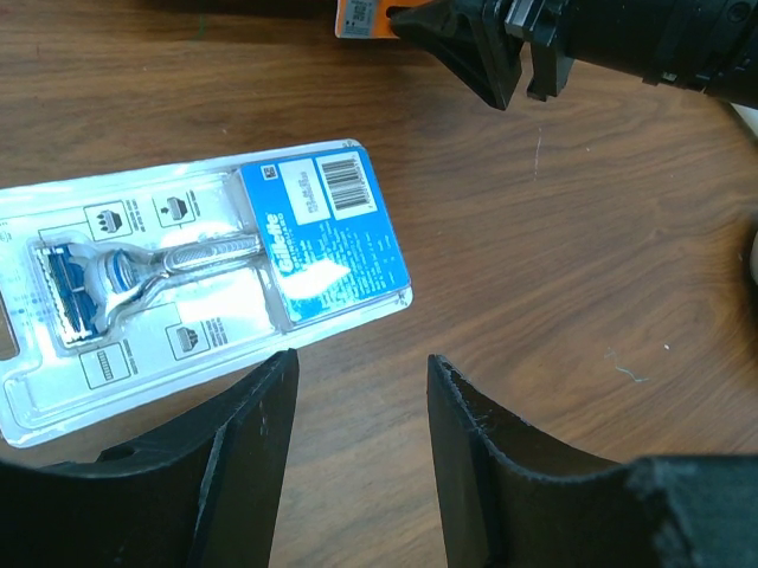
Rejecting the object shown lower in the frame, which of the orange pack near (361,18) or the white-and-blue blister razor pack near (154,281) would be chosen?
the orange pack
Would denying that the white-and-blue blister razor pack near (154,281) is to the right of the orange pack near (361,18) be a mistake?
no
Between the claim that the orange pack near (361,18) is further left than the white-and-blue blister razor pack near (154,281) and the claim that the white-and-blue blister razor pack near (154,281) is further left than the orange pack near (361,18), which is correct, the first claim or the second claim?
the second claim
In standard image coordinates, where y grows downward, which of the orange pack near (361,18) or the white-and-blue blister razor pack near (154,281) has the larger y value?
the white-and-blue blister razor pack
